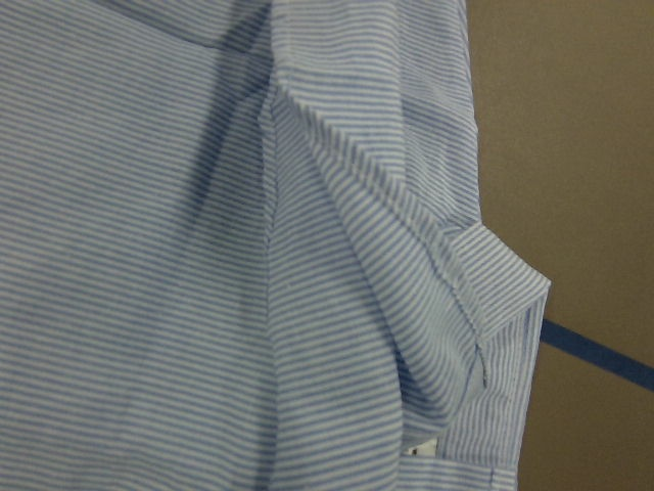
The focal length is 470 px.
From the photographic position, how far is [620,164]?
225 millimetres

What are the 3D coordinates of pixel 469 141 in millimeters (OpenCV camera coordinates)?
(60, -44, 202)

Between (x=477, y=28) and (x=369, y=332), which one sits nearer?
(x=369, y=332)

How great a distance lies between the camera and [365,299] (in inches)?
6.17

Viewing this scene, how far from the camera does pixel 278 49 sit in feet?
0.57

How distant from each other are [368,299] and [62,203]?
10.7cm

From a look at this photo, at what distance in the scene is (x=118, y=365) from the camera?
0.15 m

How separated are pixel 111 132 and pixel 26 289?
0.06 metres

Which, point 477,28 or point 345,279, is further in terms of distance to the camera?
point 477,28

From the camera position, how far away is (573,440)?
19.7 cm

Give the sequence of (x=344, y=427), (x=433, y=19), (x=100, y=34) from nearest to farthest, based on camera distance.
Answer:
(x=344, y=427) < (x=100, y=34) < (x=433, y=19)

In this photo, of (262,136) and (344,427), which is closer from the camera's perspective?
(344,427)

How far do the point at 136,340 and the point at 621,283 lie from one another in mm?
206

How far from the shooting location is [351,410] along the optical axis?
0.15 metres

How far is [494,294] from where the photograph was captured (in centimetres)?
18.5

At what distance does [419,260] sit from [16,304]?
13.0 cm

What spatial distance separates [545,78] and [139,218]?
19.1cm

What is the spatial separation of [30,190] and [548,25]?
0.23m

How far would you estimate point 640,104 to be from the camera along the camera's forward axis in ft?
0.77

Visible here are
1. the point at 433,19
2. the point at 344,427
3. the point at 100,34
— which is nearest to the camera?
the point at 344,427

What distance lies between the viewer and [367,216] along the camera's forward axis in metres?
0.16

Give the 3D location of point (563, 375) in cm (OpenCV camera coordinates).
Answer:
(10.0, 5.6, 20.0)

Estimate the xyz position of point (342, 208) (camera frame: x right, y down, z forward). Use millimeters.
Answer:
(5, -12, 159)
